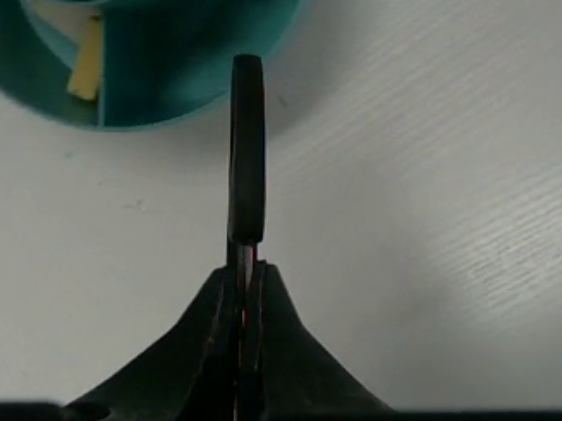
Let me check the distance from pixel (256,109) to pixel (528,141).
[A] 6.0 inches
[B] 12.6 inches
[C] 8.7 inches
[C]
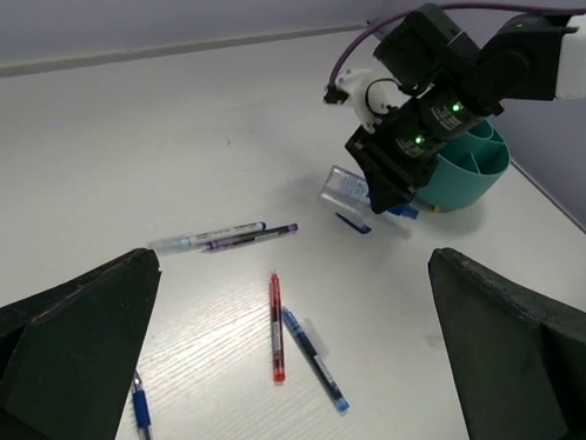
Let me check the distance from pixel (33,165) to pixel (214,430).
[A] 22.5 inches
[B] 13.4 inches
[B]
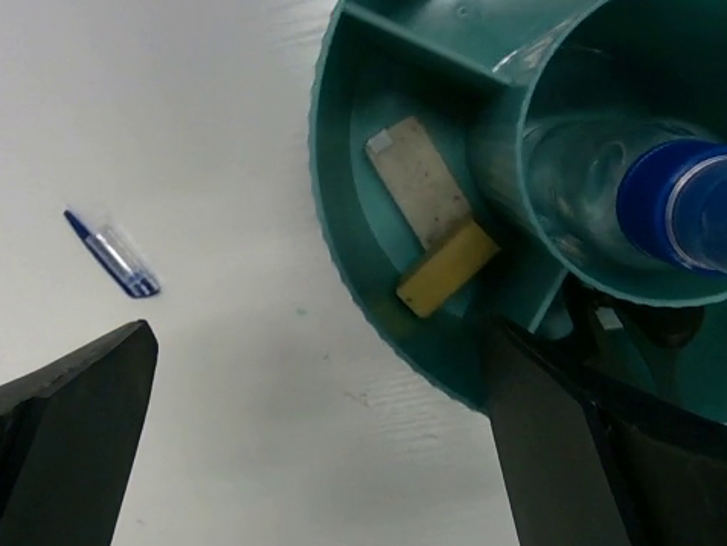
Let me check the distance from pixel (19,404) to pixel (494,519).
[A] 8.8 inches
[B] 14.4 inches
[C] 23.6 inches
[A]
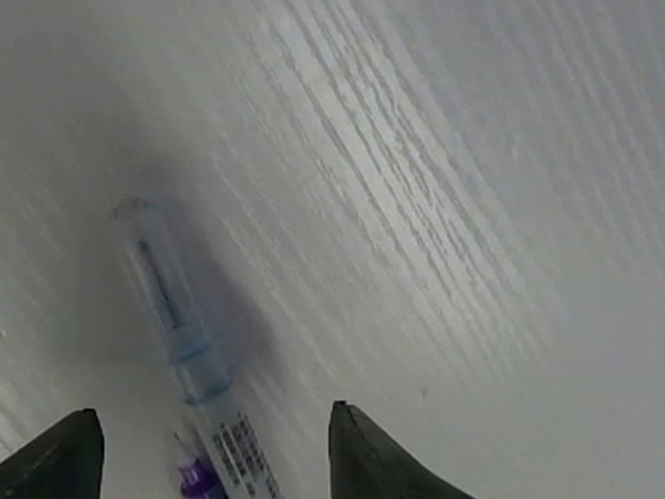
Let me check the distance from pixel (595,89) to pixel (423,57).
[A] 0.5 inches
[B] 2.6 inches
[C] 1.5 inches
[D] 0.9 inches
[C]
